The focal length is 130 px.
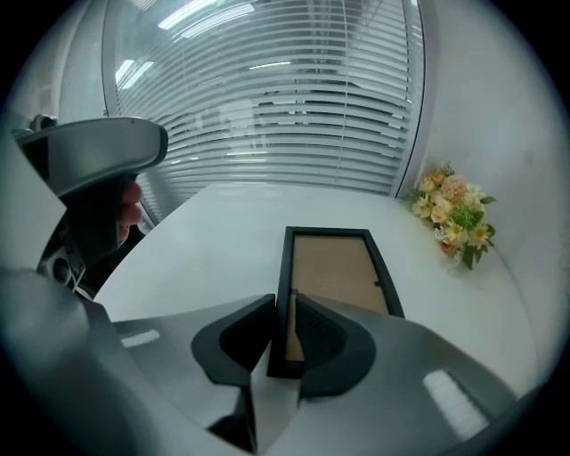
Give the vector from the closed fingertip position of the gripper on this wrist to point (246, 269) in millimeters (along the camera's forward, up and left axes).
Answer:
(35, 6, 35)

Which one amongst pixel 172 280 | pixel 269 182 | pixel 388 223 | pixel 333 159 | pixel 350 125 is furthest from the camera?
pixel 269 182

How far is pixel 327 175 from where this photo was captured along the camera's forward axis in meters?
0.305

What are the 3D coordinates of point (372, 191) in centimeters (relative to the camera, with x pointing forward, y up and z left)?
(30.3, 8.9, -22.6)

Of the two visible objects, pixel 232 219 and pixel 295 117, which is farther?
pixel 295 117

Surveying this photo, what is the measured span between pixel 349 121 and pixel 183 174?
0.505m

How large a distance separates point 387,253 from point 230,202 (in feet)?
0.911

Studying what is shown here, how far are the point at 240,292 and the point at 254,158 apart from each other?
0.309 metres

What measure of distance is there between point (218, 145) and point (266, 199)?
0.725ft

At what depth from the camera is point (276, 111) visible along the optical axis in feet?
0.783

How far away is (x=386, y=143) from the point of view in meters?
0.224

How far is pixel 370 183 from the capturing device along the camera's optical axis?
291mm

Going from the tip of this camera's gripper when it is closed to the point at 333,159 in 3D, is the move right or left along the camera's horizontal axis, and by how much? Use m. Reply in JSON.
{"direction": "right", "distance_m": 0.120}

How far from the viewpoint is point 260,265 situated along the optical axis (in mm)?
144

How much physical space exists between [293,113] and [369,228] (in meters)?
0.272

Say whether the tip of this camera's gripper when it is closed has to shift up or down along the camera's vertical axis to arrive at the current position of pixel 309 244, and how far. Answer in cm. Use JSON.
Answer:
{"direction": "up", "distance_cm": 3.1}

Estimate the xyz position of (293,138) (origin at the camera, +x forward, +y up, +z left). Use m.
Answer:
(0.269, 0.197, -0.020)

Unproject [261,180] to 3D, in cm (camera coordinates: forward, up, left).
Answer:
(35.0, 12.5, 6.2)

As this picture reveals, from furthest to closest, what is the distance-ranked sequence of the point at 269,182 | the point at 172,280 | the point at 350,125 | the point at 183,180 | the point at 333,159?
the point at 183,180 > the point at 269,182 > the point at 333,159 > the point at 350,125 > the point at 172,280

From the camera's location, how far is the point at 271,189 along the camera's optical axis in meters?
0.295

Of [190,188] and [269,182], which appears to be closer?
[269,182]

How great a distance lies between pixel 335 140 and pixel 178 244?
35.3 centimetres

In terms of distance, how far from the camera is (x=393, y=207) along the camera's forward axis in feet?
0.762

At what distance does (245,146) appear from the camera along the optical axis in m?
0.299

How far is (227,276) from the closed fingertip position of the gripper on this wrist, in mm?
60

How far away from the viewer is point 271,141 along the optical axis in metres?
0.281

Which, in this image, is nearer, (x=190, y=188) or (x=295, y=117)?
(x=295, y=117)
